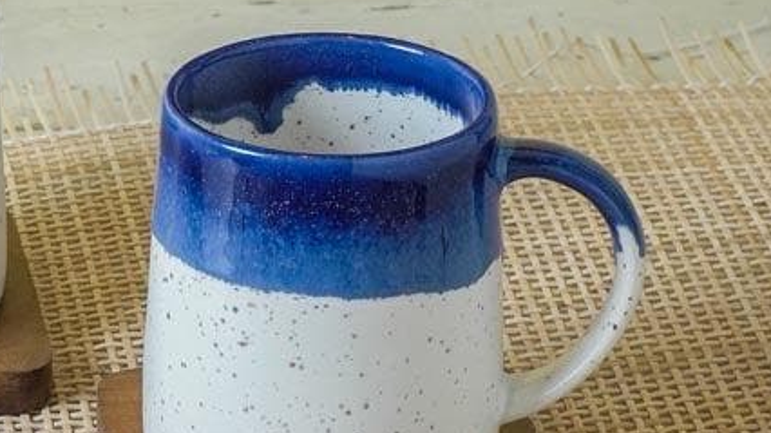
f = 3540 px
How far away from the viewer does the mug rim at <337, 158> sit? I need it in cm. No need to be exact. 83 cm.
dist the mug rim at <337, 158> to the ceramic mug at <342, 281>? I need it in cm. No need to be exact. 3 cm.
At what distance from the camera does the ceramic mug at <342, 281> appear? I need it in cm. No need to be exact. 83 cm.
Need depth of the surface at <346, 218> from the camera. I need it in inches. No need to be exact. 33 in.
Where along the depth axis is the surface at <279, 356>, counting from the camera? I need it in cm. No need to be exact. 84 cm.
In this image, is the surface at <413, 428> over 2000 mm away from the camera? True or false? False.
